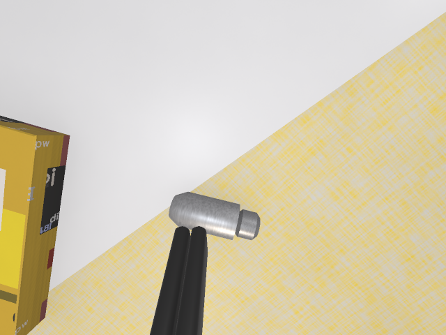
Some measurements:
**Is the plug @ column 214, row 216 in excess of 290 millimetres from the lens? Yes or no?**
no

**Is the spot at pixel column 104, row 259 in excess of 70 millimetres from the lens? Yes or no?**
yes

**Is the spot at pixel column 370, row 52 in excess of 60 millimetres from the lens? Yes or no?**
yes

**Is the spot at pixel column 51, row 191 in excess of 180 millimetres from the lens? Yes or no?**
no

